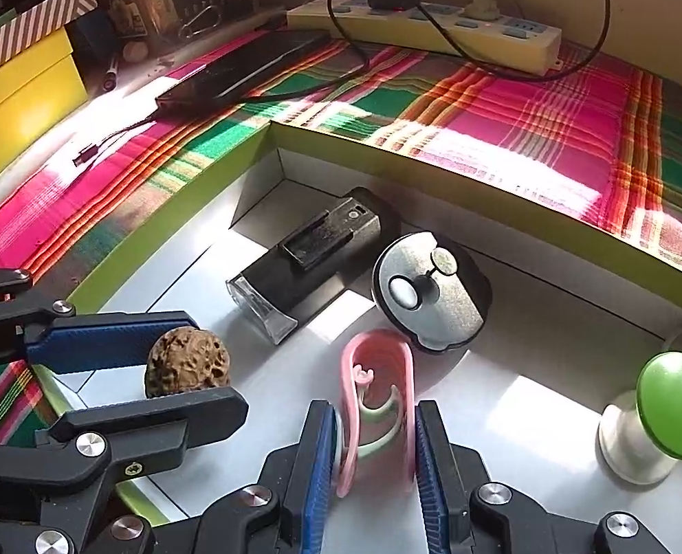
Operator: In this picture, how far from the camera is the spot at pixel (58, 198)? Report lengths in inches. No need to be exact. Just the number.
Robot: 10
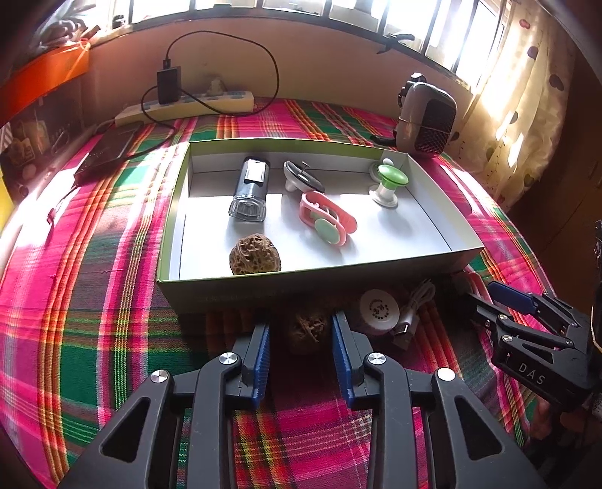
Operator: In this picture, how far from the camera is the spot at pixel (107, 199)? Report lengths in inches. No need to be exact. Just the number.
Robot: 6
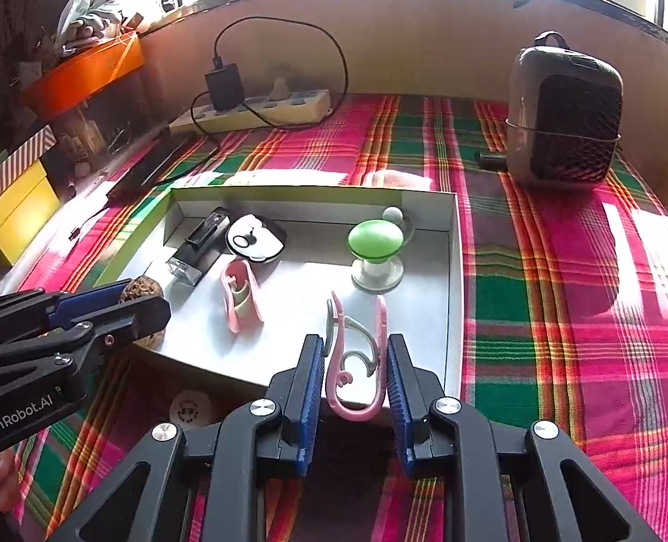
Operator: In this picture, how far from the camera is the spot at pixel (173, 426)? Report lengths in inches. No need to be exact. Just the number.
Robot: 3
